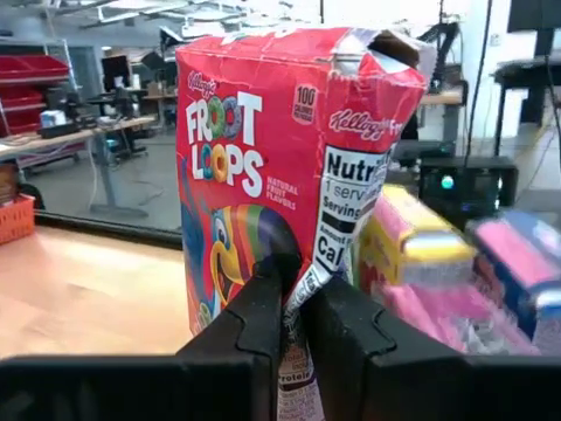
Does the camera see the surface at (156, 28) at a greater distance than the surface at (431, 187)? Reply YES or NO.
YES.
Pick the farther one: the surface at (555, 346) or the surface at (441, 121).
The surface at (441, 121).
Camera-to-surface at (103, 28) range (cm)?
~501 centimetres.
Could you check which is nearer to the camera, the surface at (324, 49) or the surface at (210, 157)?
The surface at (324, 49).
